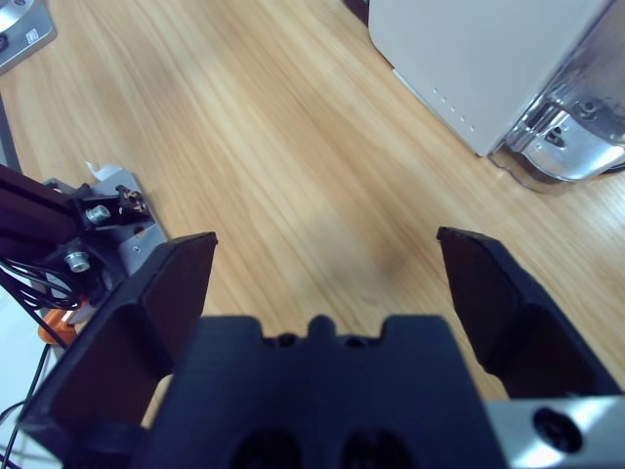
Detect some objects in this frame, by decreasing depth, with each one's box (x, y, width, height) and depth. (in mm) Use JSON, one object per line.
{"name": "silver metal device", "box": [93, 169, 75, 107], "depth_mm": 255}
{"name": "silver metal device", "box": [491, 1, 134, 190], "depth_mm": 186}
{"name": "white metal machine", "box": [368, 0, 257, 190], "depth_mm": 175}
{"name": "silver metal device", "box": [486, 396, 139, 73], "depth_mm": 44}

